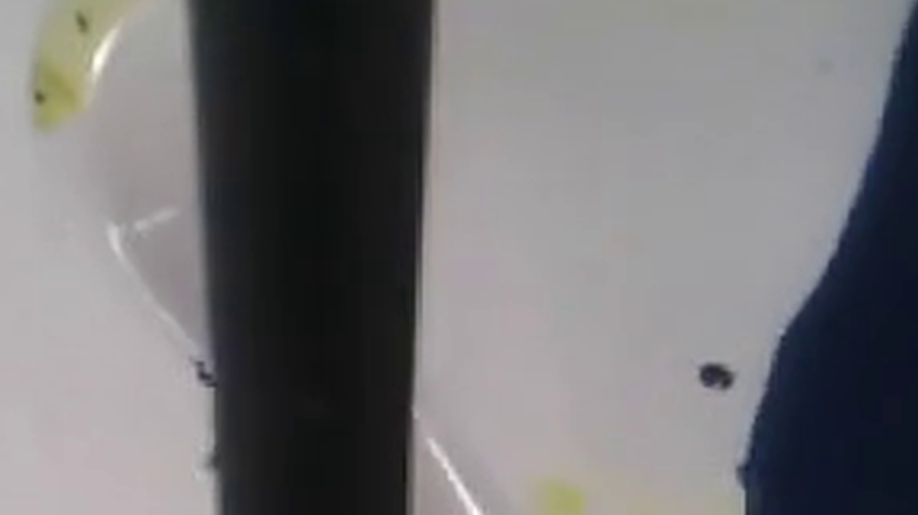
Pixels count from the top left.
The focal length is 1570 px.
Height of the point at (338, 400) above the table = 6.0 cm.
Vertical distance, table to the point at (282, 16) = 5.5 cm.
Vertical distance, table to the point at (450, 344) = 0.0 cm.
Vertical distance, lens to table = 10.8 cm.
